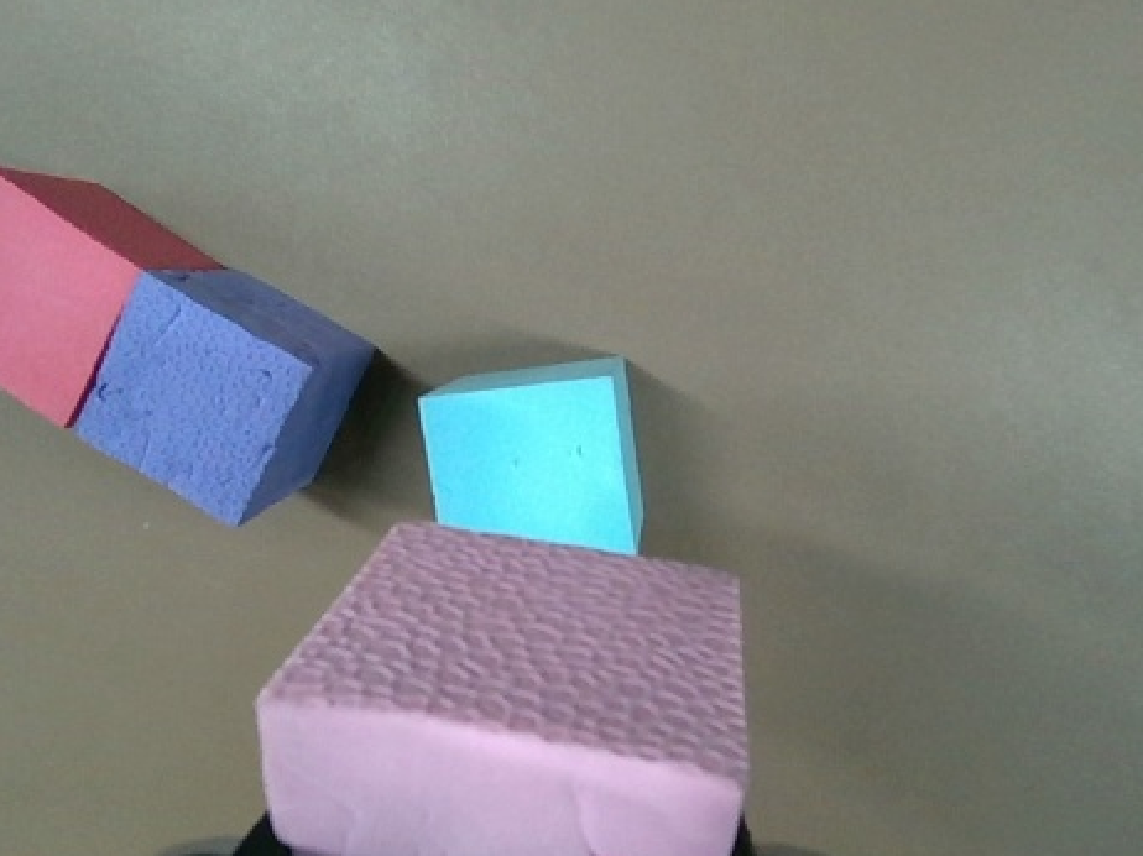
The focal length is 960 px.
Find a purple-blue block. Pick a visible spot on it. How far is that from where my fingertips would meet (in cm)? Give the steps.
Where the fingertips would meet: pixel (516, 823), depth ≈ 16.4 cm
Purple-blue block: pixel (226, 382), depth ≈ 29.3 cm
Forward = object depth − fingertip depth = 29.3 − 16.4 = 12.9 cm
Right of the fingertips ≈ -9.7 cm
Down from the fingertips ≈ -8.6 cm
Straight-line distance = √(forward² + right² + down²) = √(12.9² + (-9.7)² + (-8.6)²) = 18.3 cm
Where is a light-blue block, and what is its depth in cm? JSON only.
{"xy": [533, 444], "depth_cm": 28.7}
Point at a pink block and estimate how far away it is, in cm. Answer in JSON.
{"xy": [43, 258], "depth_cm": 29.4}
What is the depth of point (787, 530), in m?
0.35
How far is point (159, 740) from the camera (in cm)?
38.9
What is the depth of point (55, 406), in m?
0.30
